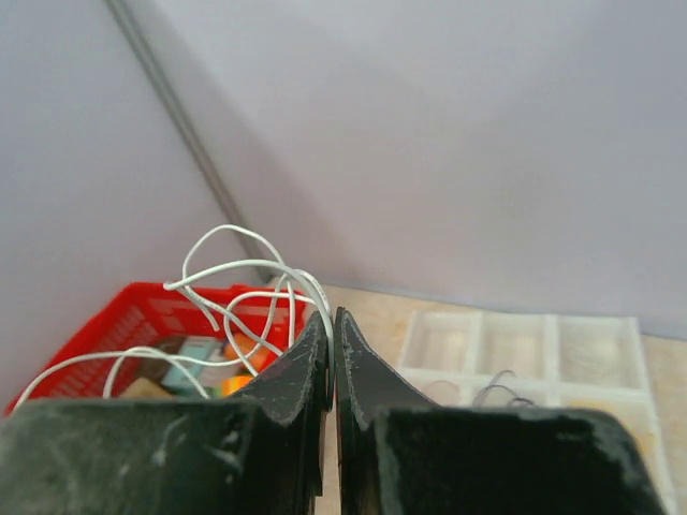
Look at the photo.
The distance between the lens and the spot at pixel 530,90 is 553 millimeters.
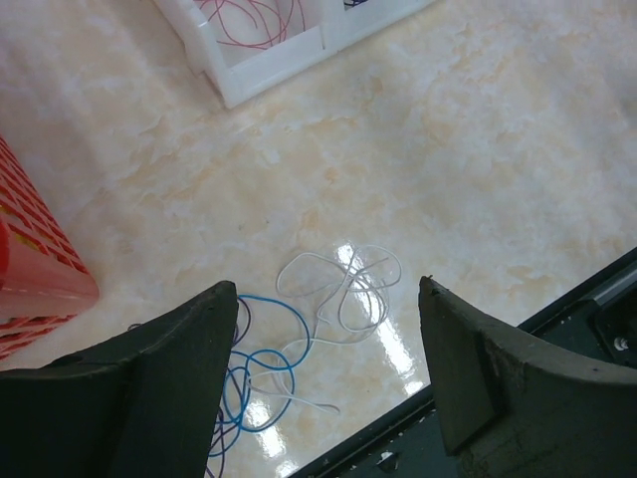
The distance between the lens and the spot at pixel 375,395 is 329 millimeters.
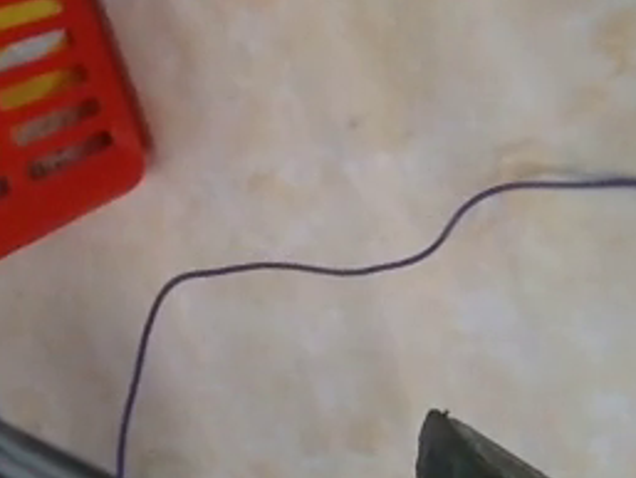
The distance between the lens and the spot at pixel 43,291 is 558 millimeters.
